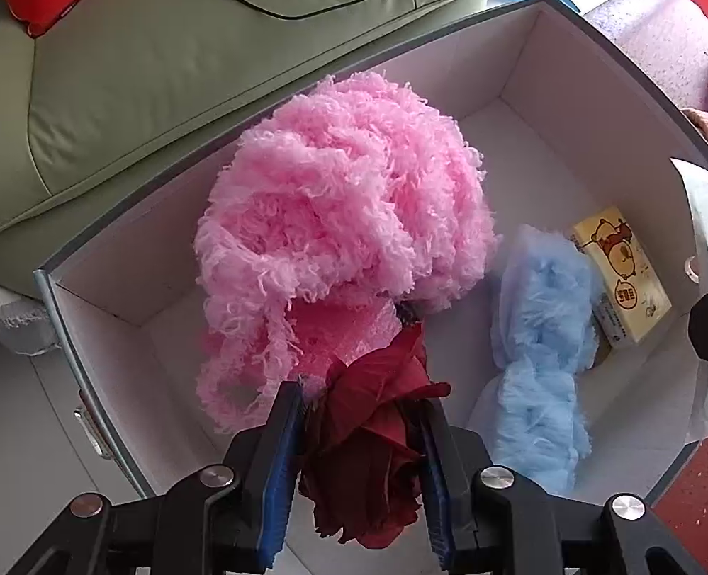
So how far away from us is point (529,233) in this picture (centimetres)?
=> 19.7 cm
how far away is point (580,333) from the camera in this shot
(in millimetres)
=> 186 mm
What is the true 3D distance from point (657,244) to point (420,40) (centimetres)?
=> 19.2 cm
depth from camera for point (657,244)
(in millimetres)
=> 229 mm
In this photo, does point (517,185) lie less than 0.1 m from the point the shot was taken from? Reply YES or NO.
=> NO
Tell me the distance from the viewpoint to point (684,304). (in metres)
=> 0.227 m
